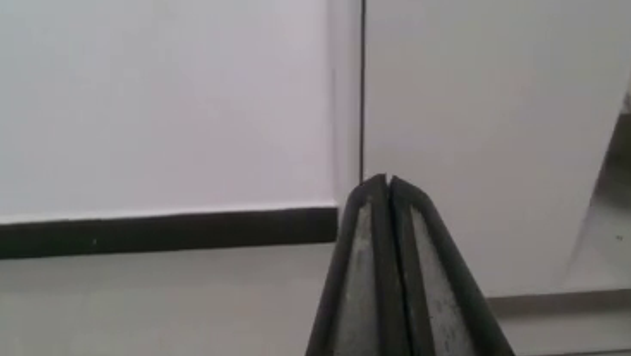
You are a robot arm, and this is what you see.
Checking the spot at (220,131) against the spot at (434,55), the farther from the camera turns out to be the spot at (220,131).
Relative to the camera, the tiled floor at (104,353) sits at a depth of 733 mm.
The actual distance between the spot at (217,176) and the tiled floor at (104,353) is close to 283 mm.
The distance from the camera to the spot at (262,131) is 773 mm.
In camera coordinates, the spot at (282,169) has a depth of 807 mm.
distance from the spot at (220,131) to the spot at (219,54) is roughly 108 mm
The depth of the spot at (217,176) is 809 mm.
Measured from the camera, the spot at (253,135) is 776 mm away.
